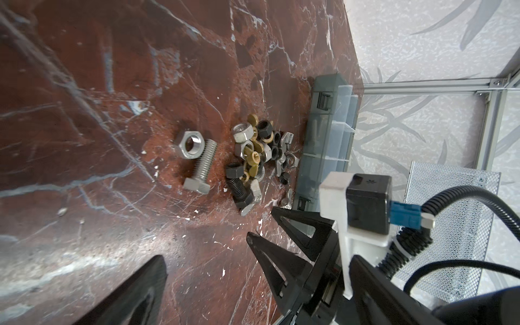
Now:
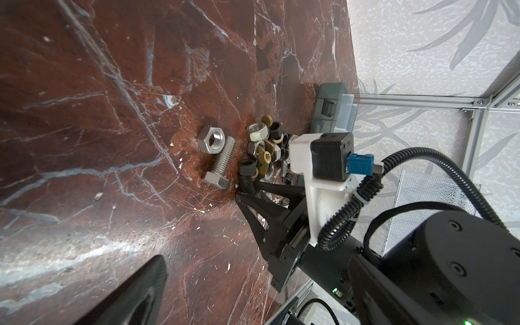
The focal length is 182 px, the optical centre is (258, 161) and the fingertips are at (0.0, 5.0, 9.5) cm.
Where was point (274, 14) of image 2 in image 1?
[253, 6]
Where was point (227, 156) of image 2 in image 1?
[209, 161]
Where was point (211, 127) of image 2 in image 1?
[187, 132]
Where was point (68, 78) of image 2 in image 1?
[11, 91]
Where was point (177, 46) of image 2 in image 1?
[140, 48]
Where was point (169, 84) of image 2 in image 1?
[135, 89]
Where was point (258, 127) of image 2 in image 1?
[243, 127]
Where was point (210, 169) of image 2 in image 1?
[191, 175]
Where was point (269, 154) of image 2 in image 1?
[258, 154]
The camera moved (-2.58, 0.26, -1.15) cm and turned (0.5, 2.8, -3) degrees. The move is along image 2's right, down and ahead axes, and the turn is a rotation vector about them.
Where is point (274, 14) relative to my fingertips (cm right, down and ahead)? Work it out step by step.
Same point in image 1: (253, 6)
Lens distortion: small
With the camera's turn undone = (253, 6) rotated by (-0.5, -2.8, 3) degrees = (252, 8)
Disparity in x = 252 - 274 = -22 px
Pixels from centre = 252 - 258 = -6 px
Depth = (focal length × move right - pixels from centre × move ahead) / disparity = (182 × (-2.58) - (-6) × (-1.15)) / (-22) = (-469.56 - 6.9) / (-22) = -476.46 / (-22) = 21.7 cm
Right of the camera ≈ 1.9 cm
Down from the camera ≈ -16.5 cm
Offset = (right, down, depth) - fingertips = (1.9, -16.5, 21.7) - (0.0, 5.0, 9.5) = (1.9, -21.5, 12.2) cm
Would the fingertips close on that exact spot? no
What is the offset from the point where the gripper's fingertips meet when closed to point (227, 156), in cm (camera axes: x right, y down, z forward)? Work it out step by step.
Same point in image 1: (209, 161)
Lens distortion: small
With the camera's turn undone = (209, 161) rotated by (-0.5, -2.8, 3) degrees = (199, 160)
Disparity in x = 199 - 227 = -28 px
Pixels from centre = 199 - 258 = -59 px
Depth = (focal length × move right - pixels from centre × move ahead) / disparity = (182 × (-2.58) - (-59) × (-1.15)) / (-28) = (-469.56 - 67.85) / (-28) = -537.41 / (-28) = 19.2 cm
Right of the camera = (x - centre x) × depth / focal length = (227 - 258) × 19.2 / 182 = -3.3 cm
Down from the camera = (y - centre y) × depth / focal length = (156 - 161) × 19.2 / 182 = -0.5 cm
Offset = (right, down, depth) - fingertips = (-3.3, -0.5, 19.2) - (0.0, 5.0, 9.5) = (-3.3, -5.5, 9.7) cm
Would the fingertips close on that exact spot? no
